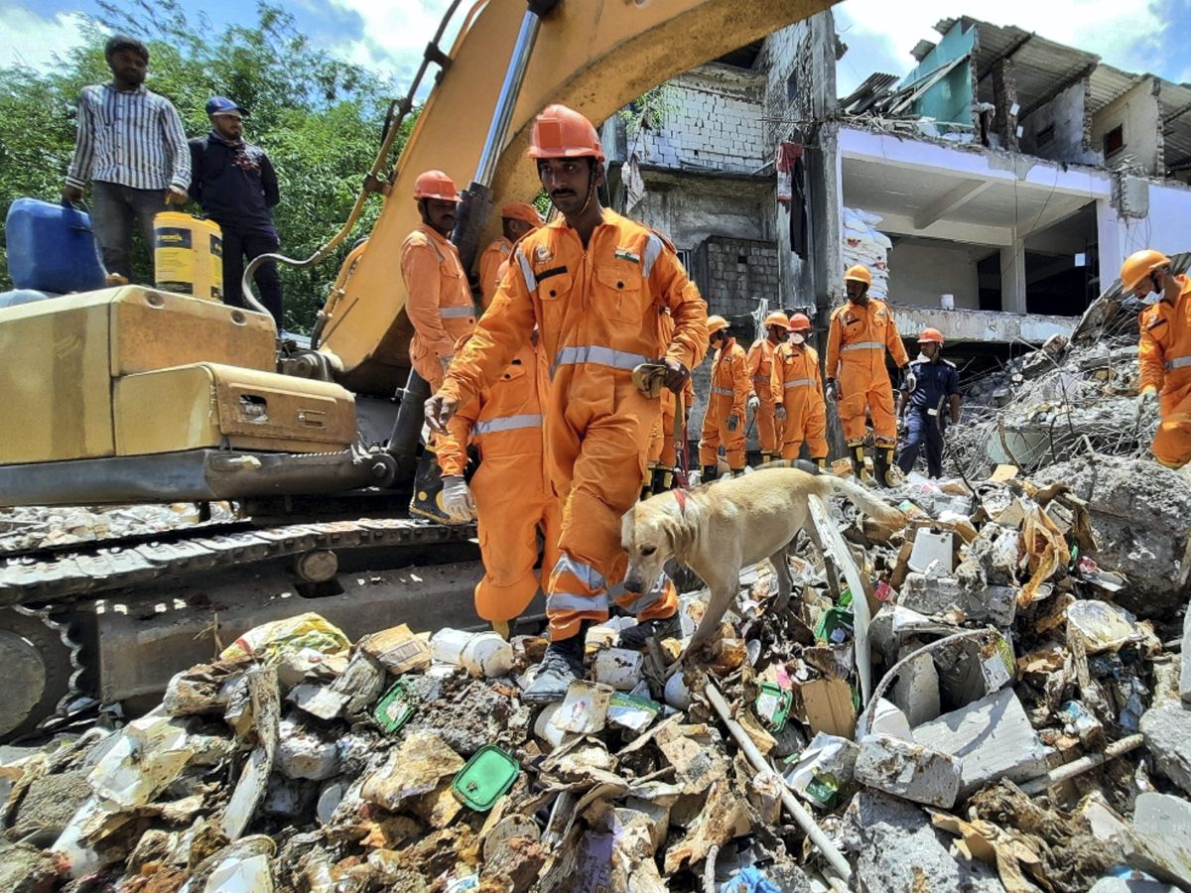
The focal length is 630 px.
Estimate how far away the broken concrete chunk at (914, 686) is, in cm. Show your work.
Edge pixels: (914, 659), (914, 728)
Physical size ≈ 25.3 cm
Size in the image = 728 - 659 = 69 px
Distance = focal length × physical size / size in the image = 630 × 25.3 / 69 = 231.0 cm
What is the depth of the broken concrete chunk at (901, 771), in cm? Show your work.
Edge pixels: (857, 754), (960, 787)
Physical size ≈ 33.0 cm
Size in the image = √((960 - 857)² + (787 - 754)²) = 108 px
Distance = focal length × physical size / size in the image = 630 × 33.0 / 108 = 192.5 cm
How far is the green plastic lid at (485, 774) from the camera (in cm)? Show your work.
Edge pixels: (509, 753), (462, 804)
Physical size ≈ 23.8 cm
Size in the image = √((509 - 462)² + (804 - 753)²) = 69 px
Distance = focal length × physical size / size in the image = 630 × 23.8 / 69 = 217.3 cm
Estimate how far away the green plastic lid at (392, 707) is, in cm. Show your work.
Edge pixels: (411, 688), (378, 727)
Physical size ≈ 20.1 cm
Size in the image = √((411 - 378)² + (727 - 688)²) = 51 px
Distance = focal length × physical size / size in the image = 630 × 20.1 / 51 = 248.3 cm
